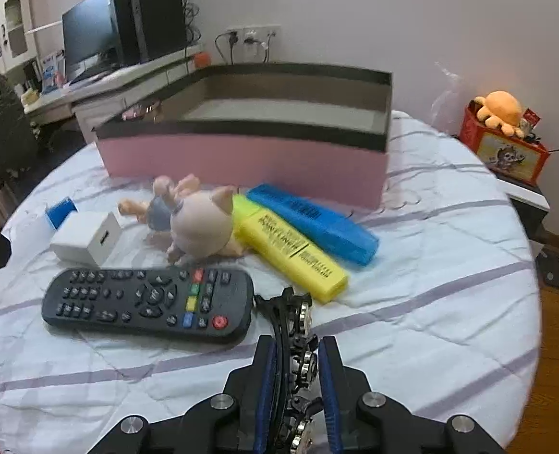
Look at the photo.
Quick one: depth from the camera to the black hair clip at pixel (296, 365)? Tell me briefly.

4 inches, roughly.

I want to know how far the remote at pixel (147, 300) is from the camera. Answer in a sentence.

It's 6 inches away.

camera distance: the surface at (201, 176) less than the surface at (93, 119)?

Yes.

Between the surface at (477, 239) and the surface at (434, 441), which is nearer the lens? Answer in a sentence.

It looks like the surface at (434, 441) is nearer.

